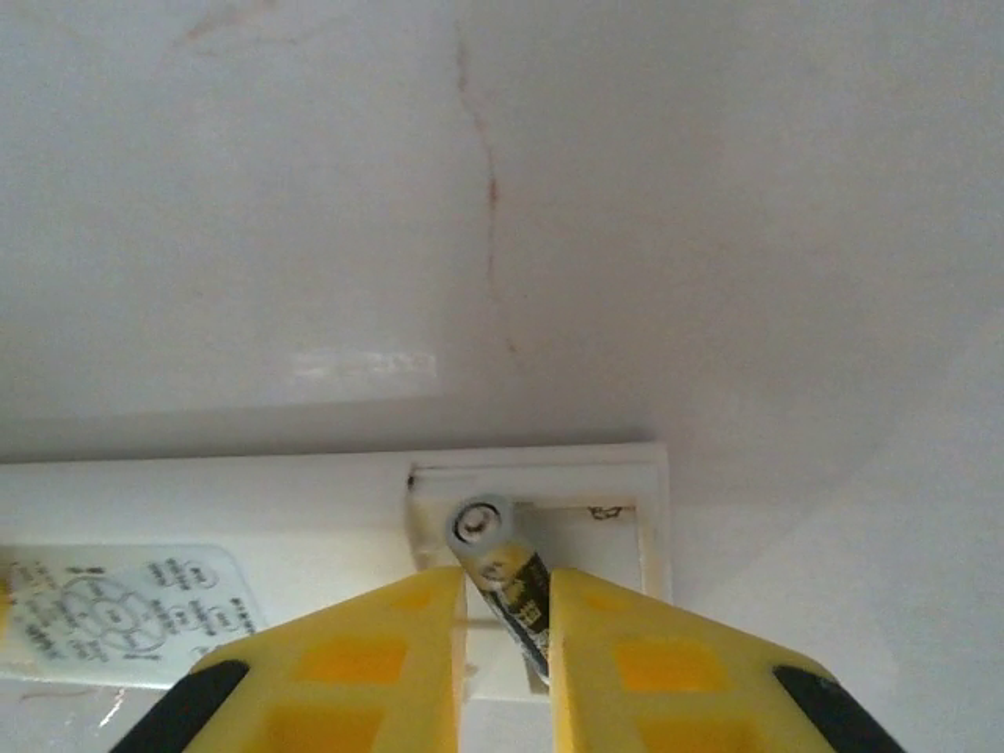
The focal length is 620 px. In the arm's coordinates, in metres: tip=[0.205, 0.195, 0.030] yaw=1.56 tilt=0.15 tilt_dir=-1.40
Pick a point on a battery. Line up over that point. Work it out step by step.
Battery: pixel (505, 570)
Where the gripper would land: (507, 596)
Offset right in the picture ~ 0.000 m
Offset up in the picture ~ 0.007 m
Picture right, in the arm's axes = (cos(yaw), sin(yaw)) = (cos(1.56), sin(1.56)) = (0.011, 1.000)
Picture up, in the arm's axes = (-sin(yaw), cos(yaw)) = (-1.000, 0.011)
Move = offset right * picture right + offset up * picture up = 0.000 * (0.011, 1.000) + 0.007 * (-1.000, 0.011) = (-0.007, 0.000) m
New position = tip + move = (0.205, 0.195) + (-0.007, 0.000) = (0.198, 0.195) m
Distance to move = sqrt((-0.007)**2 + 0.000**2) = 0.007 m
Already lined up (within 0.02 m)? 0.007 < 0.02, so yes
